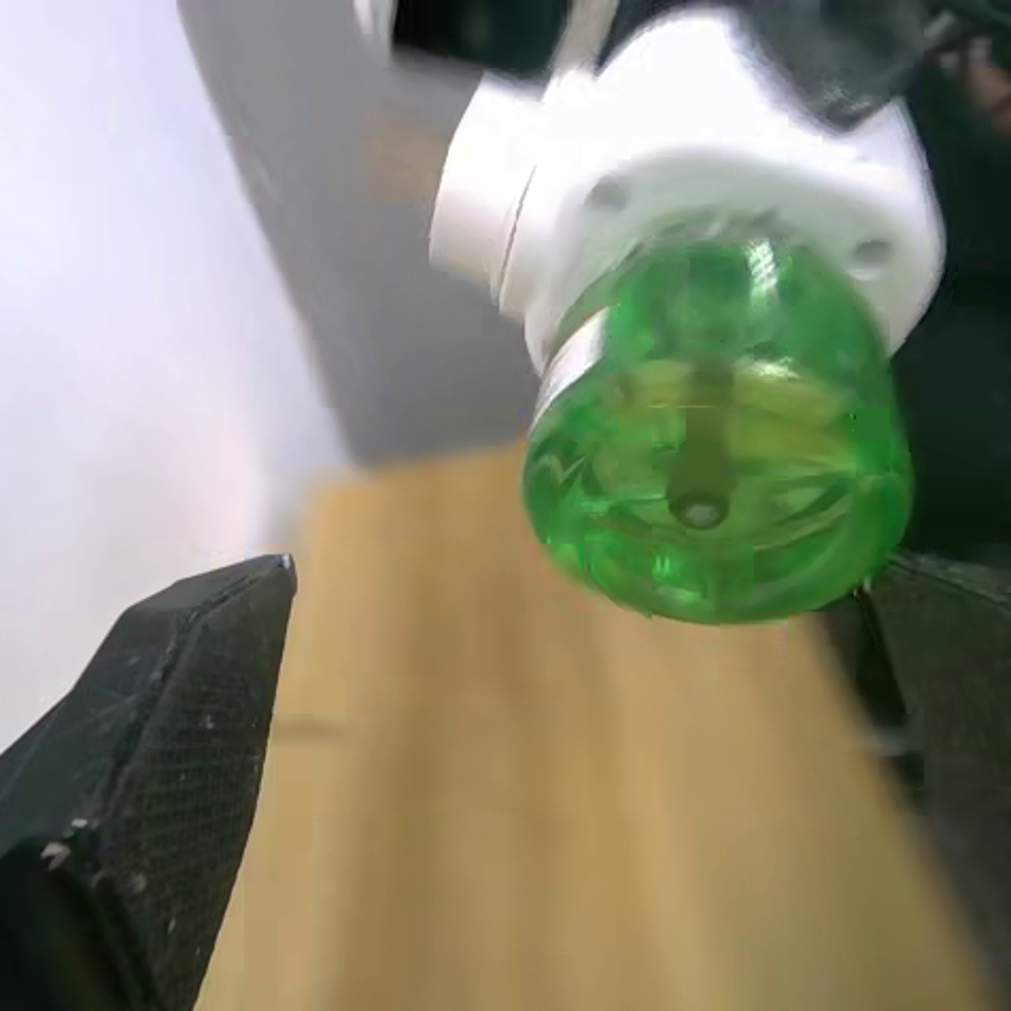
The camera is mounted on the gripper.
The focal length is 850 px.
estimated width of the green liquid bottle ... 4 cm
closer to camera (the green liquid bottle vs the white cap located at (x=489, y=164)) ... the green liquid bottle
